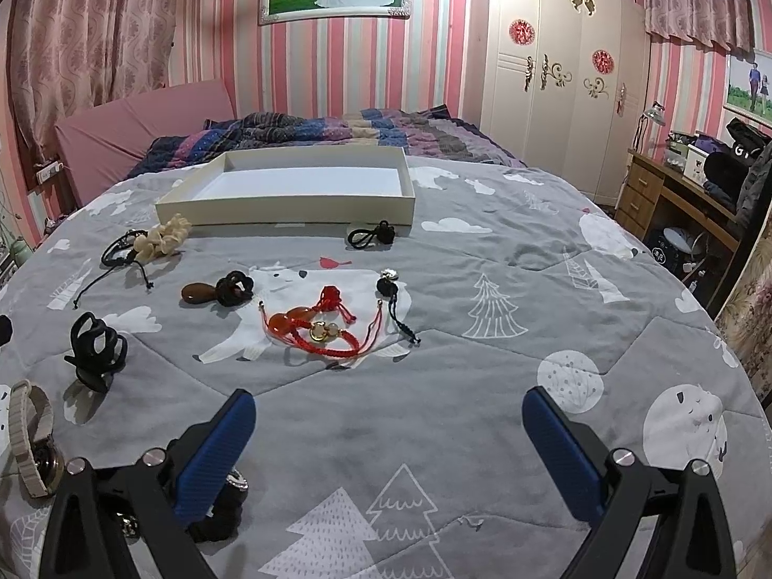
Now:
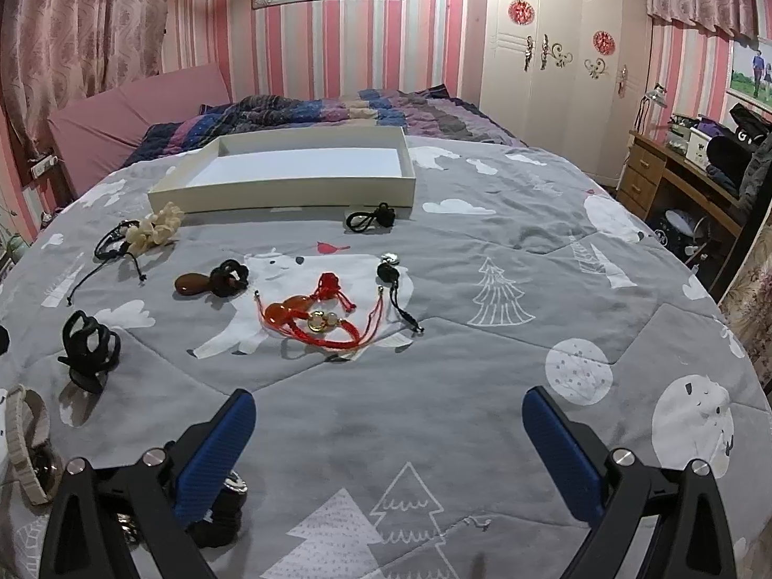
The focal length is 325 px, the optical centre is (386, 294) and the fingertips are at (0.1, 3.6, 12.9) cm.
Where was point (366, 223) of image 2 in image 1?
[367, 240]
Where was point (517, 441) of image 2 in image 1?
[512, 446]
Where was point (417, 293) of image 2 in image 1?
[414, 306]
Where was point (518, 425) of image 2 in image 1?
[514, 428]
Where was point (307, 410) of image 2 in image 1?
[308, 413]
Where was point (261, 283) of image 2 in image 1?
[265, 295]
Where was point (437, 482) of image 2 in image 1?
[433, 482]
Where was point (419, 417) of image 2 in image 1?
[416, 421]
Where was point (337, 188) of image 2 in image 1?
[339, 205]
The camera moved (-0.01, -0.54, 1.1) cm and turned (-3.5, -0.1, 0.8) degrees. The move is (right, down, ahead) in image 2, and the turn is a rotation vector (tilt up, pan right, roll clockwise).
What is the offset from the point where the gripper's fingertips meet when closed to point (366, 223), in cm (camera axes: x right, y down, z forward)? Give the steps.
In image 1: (367, 240)
Lens distortion: small
Without the rotation = (367, 240) rotated by (3.5, 0.1, -0.8) degrees = (366, 220)
Parallax in y = 220 - 223 = -3 px, too small to triangulate
Depth by eye ≈ 31.2 cm
Right of the camera = (x - centre x) * depth / focal length = (366 - 386) * 31.2 / 325 = -1.9 cm
Down from the camera = (y - centre y) * depth / focal length = (223 - 294) * 31.2 / 325 = -6.8 cm
From the fingertips = (right, down, depth) - fingertips = (-1.9, -6.8, 31.2) - (0.1, 3.6, 12.9) = (-2.0, -10.4, 18.3) cm
Between the fingers? no
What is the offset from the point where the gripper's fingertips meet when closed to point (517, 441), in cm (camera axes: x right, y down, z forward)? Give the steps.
In image 1: (512, 446)
Lens distortion: significant, but it mostly cancels in the depth
Without the rotation = (512, 446) rotated by (3.5, 0.1, -0.8) degrees = (511, 421)
Parallax in y = 421 - 441 = -20 px
Pixels from centre = 421 - 294 = 127 px
Depth = (focal length * move down - pixels from centre * move ahead) / parallax = (325 * (-0.54) - 127 * 1.1) / (-20) = (-175.5 - 139.7) / (-20) = -315.2 / (-20) = 15.8 cm
Right of the camera ≈ 7.3 cm
Down from the camera ≈ 8.3 cm
From the fingertips = (right, down, depth) - fingertips = (7.3, 8.3, 15.8) - (0.1, 3.6, 12.9) = (7.2, 4.7, 2.9) cm
Between the fingers? no
